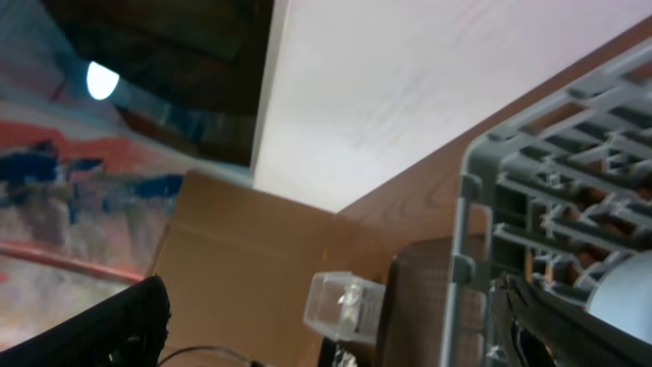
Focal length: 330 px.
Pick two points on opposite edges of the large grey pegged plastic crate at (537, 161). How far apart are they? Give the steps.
Real size ≈ 16.4 cm
Edge pixels: (501, 124), (591, 282)
Size in pixels = √((591 - 501)² + (282 - 124)²) = 182 px
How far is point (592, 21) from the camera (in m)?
0.347
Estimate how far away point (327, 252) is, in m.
1.291
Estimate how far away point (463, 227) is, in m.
0.357
